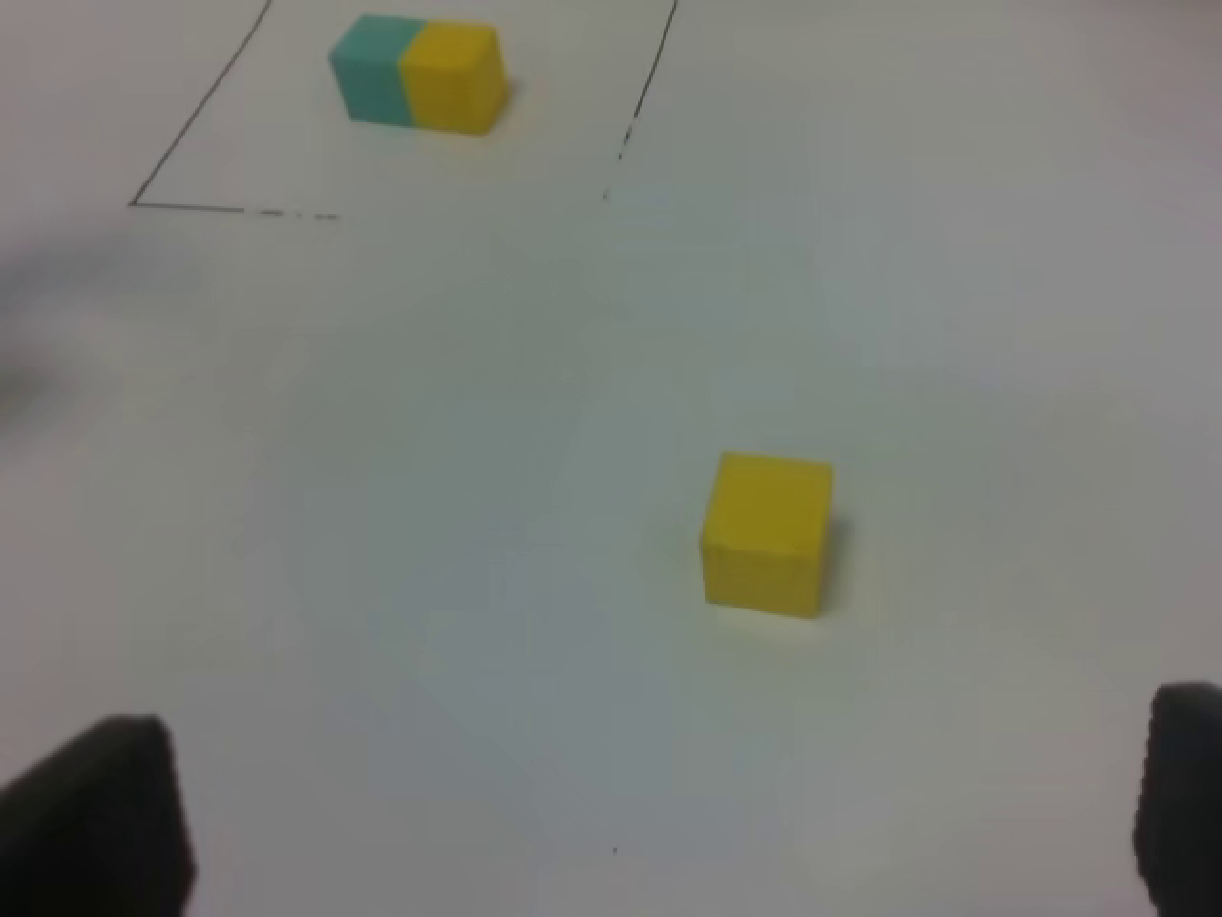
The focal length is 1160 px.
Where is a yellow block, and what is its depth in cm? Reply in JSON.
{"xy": [770, 507], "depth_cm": 39.2}
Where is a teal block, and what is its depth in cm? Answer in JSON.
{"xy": [371, 46], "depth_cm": 58.4}
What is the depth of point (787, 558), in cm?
38.2
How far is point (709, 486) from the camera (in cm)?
44.5
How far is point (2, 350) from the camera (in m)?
0.53
